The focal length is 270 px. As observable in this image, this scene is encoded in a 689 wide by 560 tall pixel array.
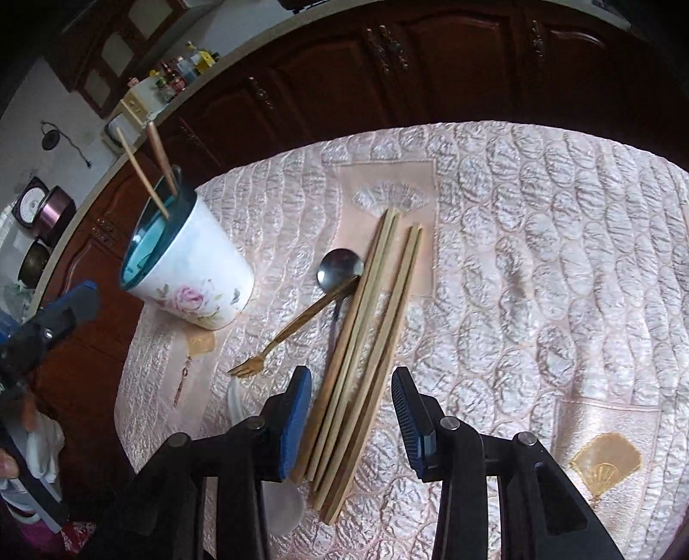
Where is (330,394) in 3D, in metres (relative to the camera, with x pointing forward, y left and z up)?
(0.178, 0.013, -0.064)

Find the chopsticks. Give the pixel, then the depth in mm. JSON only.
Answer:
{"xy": [376, 354], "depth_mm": 180}

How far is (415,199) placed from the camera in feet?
0.73

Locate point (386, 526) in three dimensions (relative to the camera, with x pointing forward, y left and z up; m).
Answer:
(0.119, -0.023, -0.138)

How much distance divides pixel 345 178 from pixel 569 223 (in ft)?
0.71

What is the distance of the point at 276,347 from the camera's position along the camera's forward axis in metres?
0.22

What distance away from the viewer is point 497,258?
177 mm

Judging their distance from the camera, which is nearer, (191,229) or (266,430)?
(266,430)

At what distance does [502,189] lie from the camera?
180 mm

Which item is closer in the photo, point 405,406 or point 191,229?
point 405,406

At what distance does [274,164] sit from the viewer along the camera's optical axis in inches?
11.17

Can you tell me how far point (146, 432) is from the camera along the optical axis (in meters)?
0.23

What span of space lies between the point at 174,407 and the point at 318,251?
0.23m

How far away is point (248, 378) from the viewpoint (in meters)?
0.21

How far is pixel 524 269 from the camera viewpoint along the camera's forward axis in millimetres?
163

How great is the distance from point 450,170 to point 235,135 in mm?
940

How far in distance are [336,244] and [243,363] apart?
0.455ft
